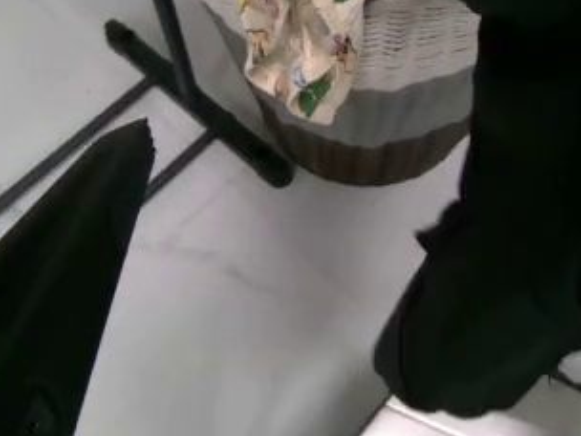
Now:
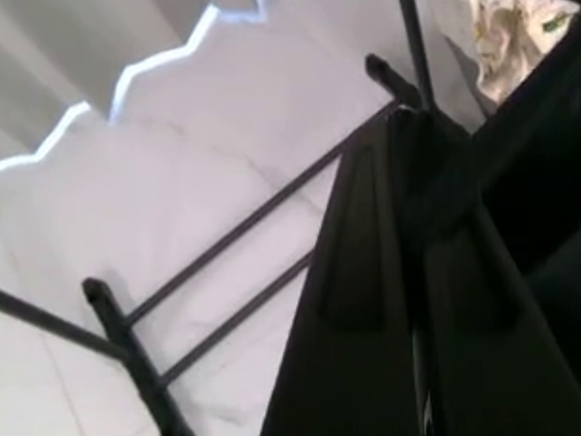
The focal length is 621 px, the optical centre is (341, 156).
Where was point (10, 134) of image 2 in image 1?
out of view
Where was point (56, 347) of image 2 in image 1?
out of view
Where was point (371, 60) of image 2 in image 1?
[113, 28]
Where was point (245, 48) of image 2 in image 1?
out of view
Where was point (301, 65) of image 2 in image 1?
[15, 32]
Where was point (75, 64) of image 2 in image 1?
out of view
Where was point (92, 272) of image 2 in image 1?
out of view
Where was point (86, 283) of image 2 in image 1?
out of view
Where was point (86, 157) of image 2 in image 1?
out of view
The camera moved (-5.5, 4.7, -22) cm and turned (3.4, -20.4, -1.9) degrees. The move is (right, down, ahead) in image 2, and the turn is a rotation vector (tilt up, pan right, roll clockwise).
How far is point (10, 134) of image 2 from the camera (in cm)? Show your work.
Same point in image 1: out of view, so can't triangulate
Estimated depth ≈ 131.7 cm
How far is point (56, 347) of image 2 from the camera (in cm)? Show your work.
Same point in image 1: out of view, so can't triangulate
Estimated depth ≈ 115.6 cm
